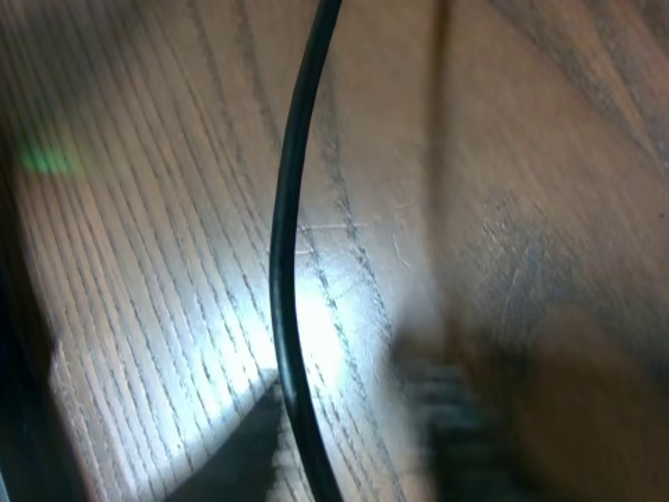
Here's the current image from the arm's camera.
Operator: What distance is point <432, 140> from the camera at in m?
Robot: 0.121 m
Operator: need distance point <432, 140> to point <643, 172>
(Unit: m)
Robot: 0.051 m
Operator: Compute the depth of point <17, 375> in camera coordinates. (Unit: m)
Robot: 0.165 m
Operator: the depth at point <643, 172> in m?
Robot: 0.104 m
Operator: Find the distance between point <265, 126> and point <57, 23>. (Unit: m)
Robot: 0.099 m
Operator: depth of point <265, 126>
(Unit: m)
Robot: 0.138 m
